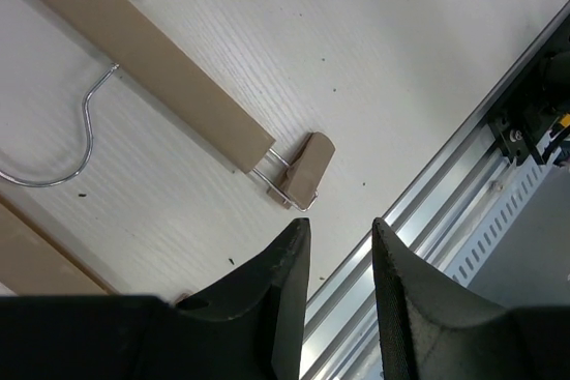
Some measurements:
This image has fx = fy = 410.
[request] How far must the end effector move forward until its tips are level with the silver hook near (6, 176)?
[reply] roughly 4cm
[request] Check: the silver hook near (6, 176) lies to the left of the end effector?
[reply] yep
